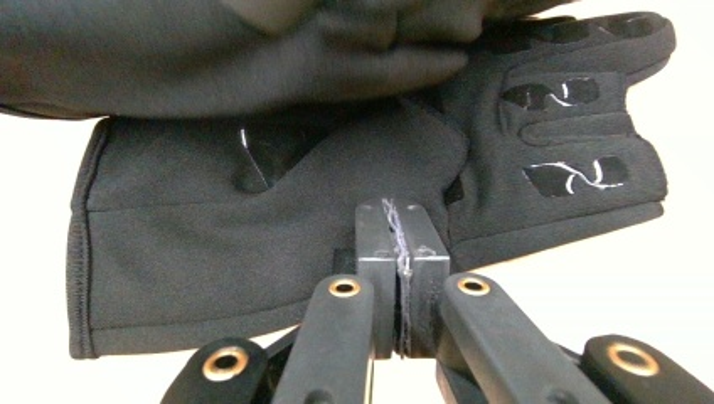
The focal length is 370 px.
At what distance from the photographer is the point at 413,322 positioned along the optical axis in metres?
0.075

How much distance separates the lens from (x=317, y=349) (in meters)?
0.052

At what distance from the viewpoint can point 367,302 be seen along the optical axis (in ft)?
0.200

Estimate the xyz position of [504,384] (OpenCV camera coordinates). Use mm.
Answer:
(20, 24, 48)

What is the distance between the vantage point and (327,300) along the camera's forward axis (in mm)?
61

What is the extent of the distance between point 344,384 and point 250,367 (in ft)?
0.050

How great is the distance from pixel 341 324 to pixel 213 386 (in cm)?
2.0

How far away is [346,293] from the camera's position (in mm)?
64

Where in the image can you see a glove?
[255, 244]

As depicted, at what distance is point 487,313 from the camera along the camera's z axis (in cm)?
5.9

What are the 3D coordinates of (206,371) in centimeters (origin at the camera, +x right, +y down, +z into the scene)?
(-2.2, 2.4, 5.2)

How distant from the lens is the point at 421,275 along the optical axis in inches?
2.82

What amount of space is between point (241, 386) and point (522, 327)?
4.2 centimetres

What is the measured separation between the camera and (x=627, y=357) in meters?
0.052

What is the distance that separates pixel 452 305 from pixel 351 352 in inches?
0.81
